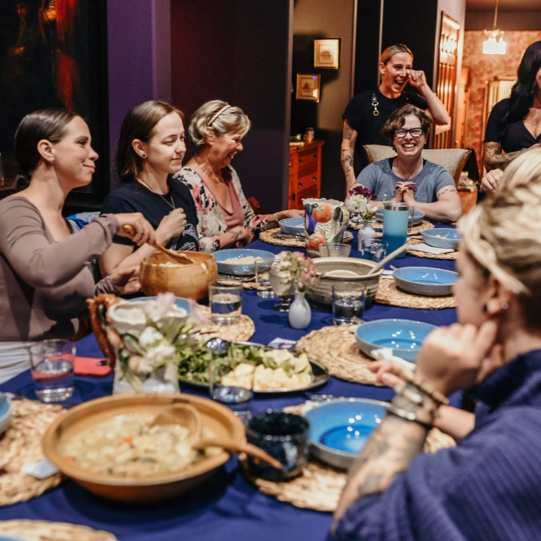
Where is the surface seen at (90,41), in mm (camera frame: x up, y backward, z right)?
(1223, -3539, -963)

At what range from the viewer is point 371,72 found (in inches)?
287

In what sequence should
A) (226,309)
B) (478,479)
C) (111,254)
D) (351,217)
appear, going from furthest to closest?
(351,217)
(111,254)
(226,309)
(478,479)

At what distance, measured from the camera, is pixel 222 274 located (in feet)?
7.85

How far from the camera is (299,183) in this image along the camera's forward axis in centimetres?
655

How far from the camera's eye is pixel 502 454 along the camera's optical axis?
0.74 meters

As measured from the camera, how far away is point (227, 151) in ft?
10.5

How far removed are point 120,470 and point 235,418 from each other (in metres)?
0.20

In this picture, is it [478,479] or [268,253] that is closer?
[478,479]

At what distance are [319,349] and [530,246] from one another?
0.87m

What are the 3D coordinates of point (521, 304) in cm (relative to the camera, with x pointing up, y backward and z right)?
(-4, -85, 32)

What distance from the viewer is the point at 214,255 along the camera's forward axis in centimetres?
257

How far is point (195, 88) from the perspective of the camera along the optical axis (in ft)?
16.5

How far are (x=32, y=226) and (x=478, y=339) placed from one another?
1.37 metres

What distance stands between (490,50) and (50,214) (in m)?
10.5

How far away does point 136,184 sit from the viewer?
105 inches

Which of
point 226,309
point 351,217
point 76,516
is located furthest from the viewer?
point 351,217

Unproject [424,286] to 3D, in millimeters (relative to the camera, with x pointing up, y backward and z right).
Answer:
(-52, -2156, 501)

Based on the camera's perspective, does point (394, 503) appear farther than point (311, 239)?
No

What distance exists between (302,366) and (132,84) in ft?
8.37

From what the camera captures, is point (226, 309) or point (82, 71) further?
point (82, 71)

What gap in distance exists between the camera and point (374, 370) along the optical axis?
1204 millimetres

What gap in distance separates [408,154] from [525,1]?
30.9 ft
